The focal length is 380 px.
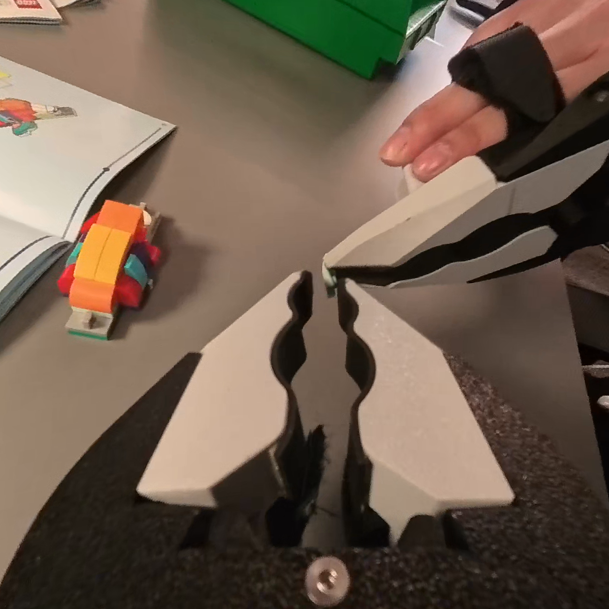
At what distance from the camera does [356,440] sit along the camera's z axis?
7.3cm

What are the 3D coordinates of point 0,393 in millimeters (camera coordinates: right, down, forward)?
(-117, 35, 150)

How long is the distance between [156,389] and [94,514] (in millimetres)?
29

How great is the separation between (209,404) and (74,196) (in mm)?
171

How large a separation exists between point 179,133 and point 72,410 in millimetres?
198

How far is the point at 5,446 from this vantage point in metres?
0.140

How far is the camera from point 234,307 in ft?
0.657

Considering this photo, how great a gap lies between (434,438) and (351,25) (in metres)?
0.416

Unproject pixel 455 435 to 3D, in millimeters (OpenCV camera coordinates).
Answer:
(30, 26, 72)

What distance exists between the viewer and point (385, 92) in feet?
1.301

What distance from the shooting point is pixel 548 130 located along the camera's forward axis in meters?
0.115

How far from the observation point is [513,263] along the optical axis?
0.171 m

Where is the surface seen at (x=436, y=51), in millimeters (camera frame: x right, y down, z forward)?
(182, -341, 517)

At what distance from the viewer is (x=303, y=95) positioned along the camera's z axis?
13.68 inches

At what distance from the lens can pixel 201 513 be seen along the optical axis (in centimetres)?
6.1

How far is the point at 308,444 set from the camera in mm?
168
